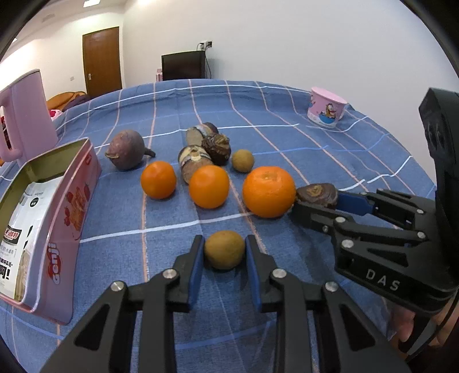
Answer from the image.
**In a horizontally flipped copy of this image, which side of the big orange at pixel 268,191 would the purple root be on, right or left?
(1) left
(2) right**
(2) right

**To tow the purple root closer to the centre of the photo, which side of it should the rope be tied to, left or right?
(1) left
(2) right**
(2) right

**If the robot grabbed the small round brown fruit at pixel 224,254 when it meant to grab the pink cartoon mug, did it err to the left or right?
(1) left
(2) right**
(1) left

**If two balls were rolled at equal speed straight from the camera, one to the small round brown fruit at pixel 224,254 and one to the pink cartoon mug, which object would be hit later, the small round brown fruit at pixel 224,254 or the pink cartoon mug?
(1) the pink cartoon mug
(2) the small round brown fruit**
(1) the pink cartoon mug

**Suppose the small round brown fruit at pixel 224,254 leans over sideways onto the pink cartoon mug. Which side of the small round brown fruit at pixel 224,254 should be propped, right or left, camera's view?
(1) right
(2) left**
(1) right

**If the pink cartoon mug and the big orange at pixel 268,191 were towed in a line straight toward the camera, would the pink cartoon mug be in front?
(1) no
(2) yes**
(1) no

